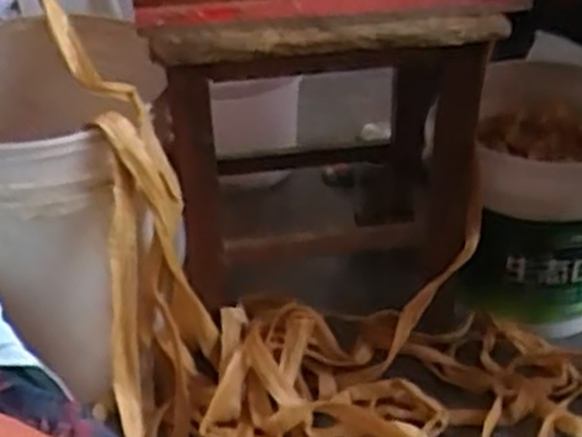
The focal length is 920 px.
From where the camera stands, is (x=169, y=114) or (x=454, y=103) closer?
(x=169, y=114)

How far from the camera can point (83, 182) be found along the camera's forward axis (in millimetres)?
873

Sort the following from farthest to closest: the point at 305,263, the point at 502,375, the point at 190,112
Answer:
the point at 305,263
the point at 502,375
the point at 190,112

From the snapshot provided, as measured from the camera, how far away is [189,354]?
41.23 inches

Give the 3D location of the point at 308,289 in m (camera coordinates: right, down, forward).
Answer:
(0.024, 0.094, 1.215)

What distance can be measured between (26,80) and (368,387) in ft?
1.77

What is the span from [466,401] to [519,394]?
0.07 metres

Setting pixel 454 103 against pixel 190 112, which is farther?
pixel 454 103

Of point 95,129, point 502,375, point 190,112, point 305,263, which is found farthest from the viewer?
point 305,263

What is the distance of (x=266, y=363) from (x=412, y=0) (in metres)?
0.42

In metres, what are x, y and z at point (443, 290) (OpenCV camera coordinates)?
(0.178, 0.085, 1.079)

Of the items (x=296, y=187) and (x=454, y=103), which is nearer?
(x=454, y=103)

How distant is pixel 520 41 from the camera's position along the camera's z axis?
1213mm

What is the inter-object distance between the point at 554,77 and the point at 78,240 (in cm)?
68.1

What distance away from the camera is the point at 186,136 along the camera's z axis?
38.26 inches

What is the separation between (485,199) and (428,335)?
18.8cm

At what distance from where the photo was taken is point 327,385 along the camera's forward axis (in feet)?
3.57

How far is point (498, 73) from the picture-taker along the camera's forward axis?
48.21 inches

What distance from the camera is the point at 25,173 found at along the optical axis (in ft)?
2.81

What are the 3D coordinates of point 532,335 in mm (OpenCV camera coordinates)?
(299, 145, 1147)

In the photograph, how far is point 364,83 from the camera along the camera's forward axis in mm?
1685

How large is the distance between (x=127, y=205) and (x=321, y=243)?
247 millimetres

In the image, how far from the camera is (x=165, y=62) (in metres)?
0.87
